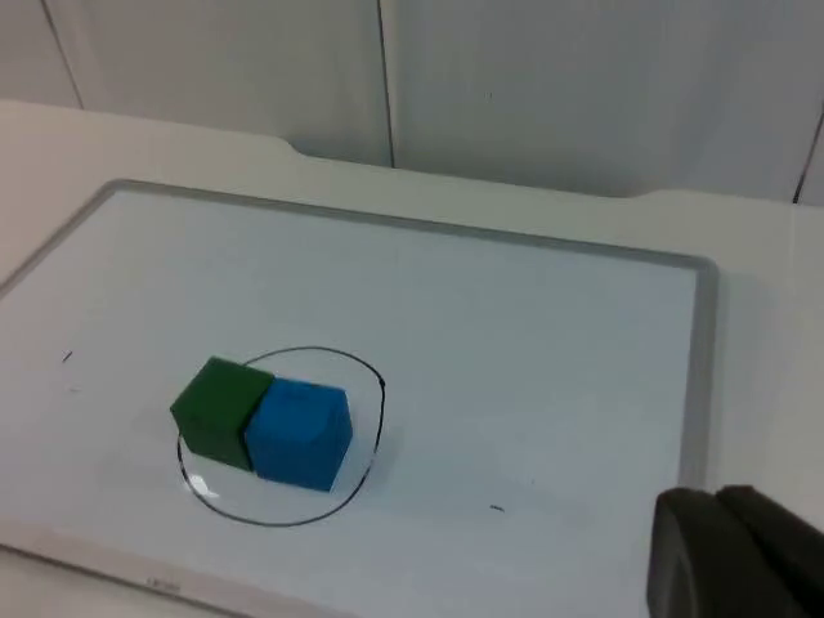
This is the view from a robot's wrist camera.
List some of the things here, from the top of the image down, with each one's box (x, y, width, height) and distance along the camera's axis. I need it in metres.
1. whiteboard: [0, 183, 716, 435]; 0.561 m
2. green cube: [171, 357, 103, 114]; 0.499 m
3. blue cube: [245, 377, 108, 115]; 0.480 m

